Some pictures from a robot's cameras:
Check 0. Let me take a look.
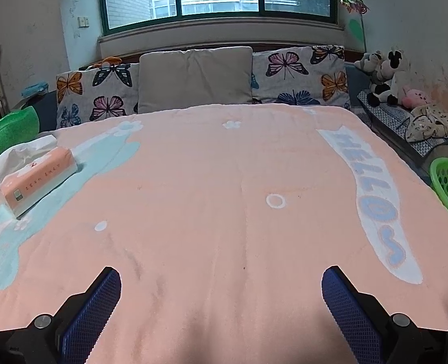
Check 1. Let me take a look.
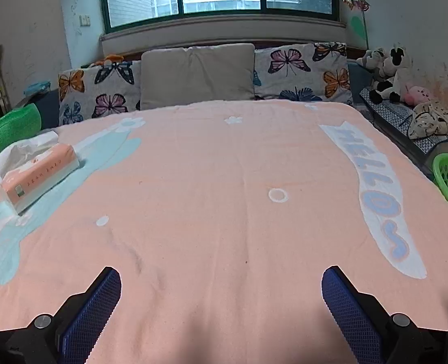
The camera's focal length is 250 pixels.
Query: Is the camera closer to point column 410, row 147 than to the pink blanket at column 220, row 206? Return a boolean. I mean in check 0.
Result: false
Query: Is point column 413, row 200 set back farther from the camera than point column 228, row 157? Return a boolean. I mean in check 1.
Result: false
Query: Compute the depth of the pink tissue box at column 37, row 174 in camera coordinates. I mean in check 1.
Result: It's about 337 mm away.
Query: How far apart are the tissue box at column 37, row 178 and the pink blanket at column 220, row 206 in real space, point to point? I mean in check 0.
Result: Estimated: 316 mm.
